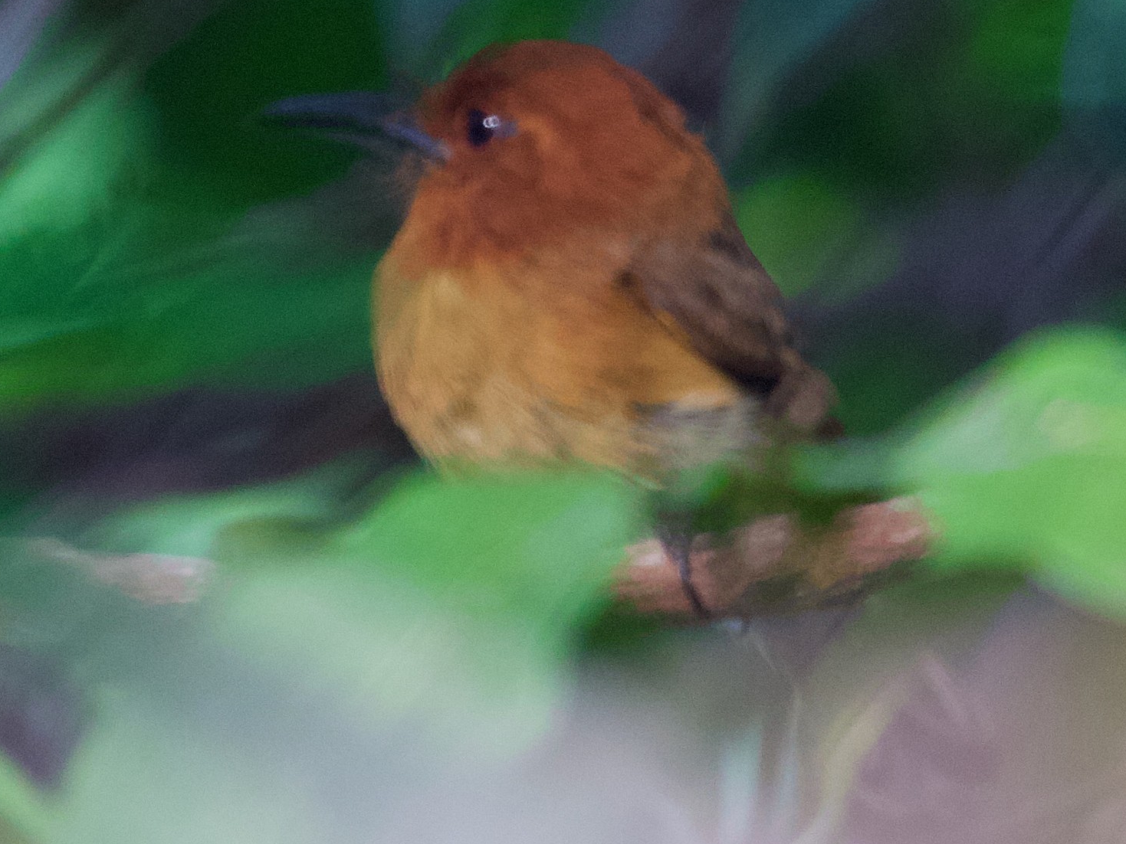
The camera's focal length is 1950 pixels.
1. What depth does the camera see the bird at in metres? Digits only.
0.327
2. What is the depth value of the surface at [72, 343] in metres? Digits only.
0.283
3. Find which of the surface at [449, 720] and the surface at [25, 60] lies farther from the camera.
surface at [25, 60]
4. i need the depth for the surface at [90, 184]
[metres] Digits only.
0.292
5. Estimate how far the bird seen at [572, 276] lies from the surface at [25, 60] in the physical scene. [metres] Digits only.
0.096
